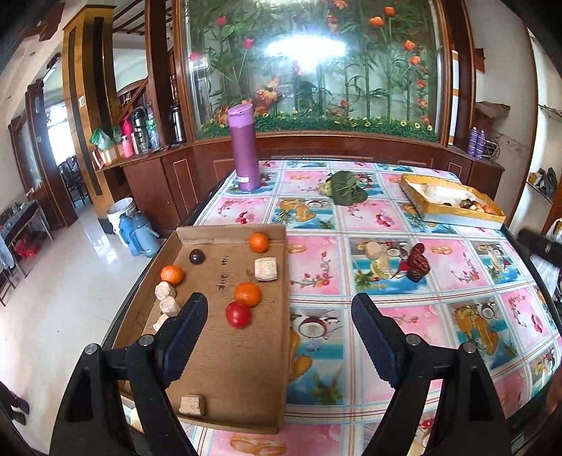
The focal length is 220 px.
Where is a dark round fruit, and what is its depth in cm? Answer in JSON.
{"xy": [197, 256], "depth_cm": 32.9}
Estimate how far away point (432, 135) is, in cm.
110.9
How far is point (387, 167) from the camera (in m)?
0.597
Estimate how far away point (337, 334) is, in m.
0.232
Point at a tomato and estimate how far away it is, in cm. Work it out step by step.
Location: (238, 315)
Endpoints: (225, 310), (250, 321)
Span in the image = sqrt((250 - 225)**2 + (321 - 310)**2) = 27 px
Actual span ~ 3.1 cm
Depth = focal length * actual span / span in the image = 220 * 3.1 / 27 = 25.3 cm
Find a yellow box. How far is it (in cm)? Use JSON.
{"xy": [453, 210], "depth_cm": 35.2}
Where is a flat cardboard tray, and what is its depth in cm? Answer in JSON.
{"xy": [242, 368], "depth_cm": 20.1}
